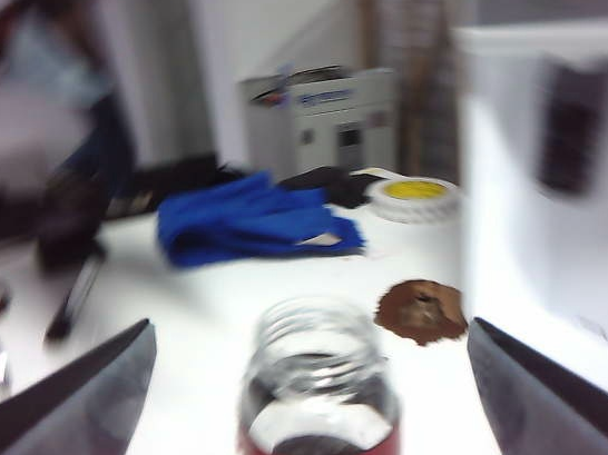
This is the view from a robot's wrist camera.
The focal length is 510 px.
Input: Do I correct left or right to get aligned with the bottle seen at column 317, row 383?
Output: right
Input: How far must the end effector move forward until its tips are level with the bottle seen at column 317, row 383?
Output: 53 millimetres
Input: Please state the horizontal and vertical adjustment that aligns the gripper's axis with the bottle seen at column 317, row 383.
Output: right by 13 millimetres / down by 63 millimetres
